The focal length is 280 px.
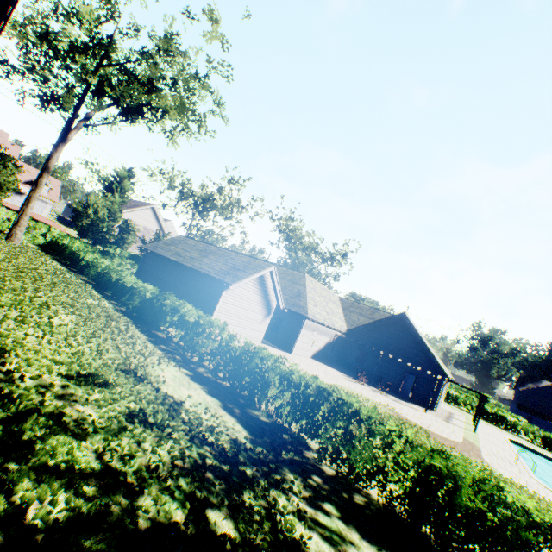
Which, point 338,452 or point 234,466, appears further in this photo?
point 338,452

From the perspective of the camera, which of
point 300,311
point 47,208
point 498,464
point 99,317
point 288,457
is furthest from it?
point 47,208

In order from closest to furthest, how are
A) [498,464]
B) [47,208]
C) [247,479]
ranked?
[247,479], [498,464], [47,208]

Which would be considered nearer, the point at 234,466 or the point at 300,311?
the point at 234,466

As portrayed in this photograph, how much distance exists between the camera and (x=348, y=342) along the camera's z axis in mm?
31062

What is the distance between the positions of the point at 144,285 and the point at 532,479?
24534 mm

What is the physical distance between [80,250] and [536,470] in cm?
4695

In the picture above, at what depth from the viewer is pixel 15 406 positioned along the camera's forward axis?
3764 mm

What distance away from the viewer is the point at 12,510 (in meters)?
2.46

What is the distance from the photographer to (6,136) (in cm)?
4462

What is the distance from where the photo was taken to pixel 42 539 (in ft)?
7.93

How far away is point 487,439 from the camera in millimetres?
22484

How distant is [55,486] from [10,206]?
58279mm

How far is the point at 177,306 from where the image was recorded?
12.5m

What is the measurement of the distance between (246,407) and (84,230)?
2936cm

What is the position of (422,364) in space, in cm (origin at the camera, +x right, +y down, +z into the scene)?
(1408, 851, 2658)

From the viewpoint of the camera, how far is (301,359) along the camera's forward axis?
23.2 metres

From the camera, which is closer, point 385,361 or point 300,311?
point 300,311

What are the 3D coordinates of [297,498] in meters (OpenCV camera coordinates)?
(0.43, 4.38, 5.45)

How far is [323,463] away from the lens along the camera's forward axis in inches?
293

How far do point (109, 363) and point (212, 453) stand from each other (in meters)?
3.50

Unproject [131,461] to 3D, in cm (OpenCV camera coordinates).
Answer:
(-204, 262, 389)

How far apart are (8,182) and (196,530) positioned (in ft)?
104
